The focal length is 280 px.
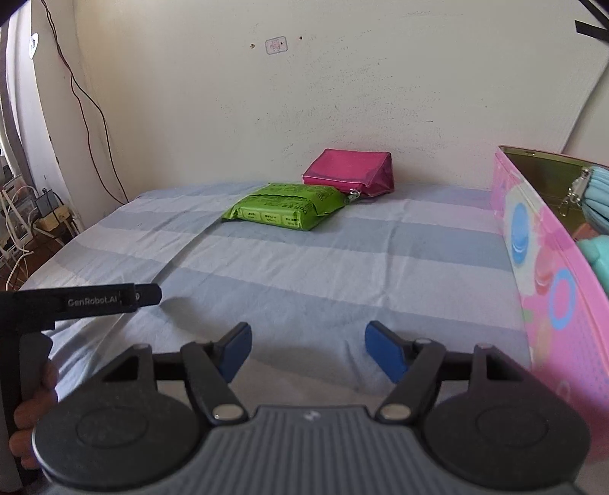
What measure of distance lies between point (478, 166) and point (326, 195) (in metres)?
0.214

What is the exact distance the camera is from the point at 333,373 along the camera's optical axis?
0.486ft

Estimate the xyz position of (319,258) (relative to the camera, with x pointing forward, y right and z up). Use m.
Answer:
(0.243, 0.006, 0.003)

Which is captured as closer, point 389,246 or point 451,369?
point 451,369

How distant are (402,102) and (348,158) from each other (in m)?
0.106

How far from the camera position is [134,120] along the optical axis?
0.492 m

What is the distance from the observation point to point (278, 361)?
161mm

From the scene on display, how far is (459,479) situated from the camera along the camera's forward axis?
0.113 feet

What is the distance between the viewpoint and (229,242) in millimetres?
293

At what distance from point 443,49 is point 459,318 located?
31.3 cm

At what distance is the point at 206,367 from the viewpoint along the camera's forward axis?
76 mm

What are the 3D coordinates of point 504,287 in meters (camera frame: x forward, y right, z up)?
(0.173, 0.141, -0.019)

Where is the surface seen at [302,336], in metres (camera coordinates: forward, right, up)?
(0.174, -0.006, -0.047)

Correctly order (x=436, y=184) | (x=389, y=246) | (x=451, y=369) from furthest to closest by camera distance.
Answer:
1. (x=436, y=184)
2. (x=389, y=246)
3. (x=451, y=369)

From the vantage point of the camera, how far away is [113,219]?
1.560 feet

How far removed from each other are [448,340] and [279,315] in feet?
0.371

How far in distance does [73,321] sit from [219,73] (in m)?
0.415

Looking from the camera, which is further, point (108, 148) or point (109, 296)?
point (108, 148)

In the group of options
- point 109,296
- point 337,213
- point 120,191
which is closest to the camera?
point 109,296

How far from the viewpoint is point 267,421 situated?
0.054 metres

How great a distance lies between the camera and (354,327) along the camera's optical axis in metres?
0.173

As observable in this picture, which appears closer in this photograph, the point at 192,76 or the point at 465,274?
the point at 465,274

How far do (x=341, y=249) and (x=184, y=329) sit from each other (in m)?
0.147
